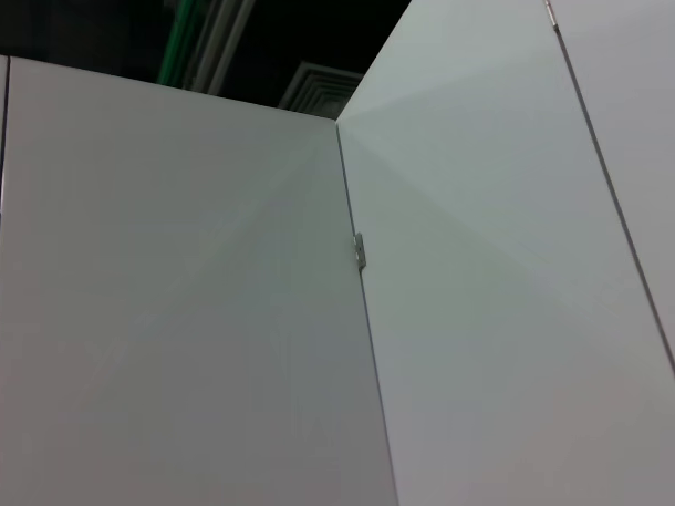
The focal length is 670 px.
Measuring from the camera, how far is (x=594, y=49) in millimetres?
500

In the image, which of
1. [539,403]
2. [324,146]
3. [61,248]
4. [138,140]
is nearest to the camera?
[539,403]

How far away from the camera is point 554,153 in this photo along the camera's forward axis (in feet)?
1.75

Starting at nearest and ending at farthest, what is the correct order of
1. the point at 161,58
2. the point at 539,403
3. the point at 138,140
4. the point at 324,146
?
the point at 539,403 < the point at 138,140 < the point at 324,146 < the point at 161,58

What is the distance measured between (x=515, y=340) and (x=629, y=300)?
0.12 metres

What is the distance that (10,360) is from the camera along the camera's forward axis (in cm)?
60.5

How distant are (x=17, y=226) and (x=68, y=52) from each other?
215.4 centimetres

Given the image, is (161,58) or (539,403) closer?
(539,403)

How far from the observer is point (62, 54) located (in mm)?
2569

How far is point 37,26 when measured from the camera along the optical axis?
2.43 metres

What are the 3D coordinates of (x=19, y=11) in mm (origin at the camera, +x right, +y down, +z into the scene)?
(-1100, -835, 2358)

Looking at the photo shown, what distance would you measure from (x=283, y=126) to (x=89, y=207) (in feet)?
0.94

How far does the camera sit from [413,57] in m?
0.75

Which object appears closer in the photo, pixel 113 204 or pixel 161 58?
pixel 113 204

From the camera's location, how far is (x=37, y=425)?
1.933ft

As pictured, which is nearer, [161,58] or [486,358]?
[486,358]

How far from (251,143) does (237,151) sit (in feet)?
0.08

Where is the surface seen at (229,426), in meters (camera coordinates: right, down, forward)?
(-0.105, 0.169, 0.656)

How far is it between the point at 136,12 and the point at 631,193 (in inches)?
92.42

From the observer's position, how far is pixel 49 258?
0.67 meters

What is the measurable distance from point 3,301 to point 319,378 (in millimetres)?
316

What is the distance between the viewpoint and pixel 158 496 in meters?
0.60

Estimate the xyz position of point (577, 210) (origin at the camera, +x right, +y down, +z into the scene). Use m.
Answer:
(0.181, -0.032, 0.505)
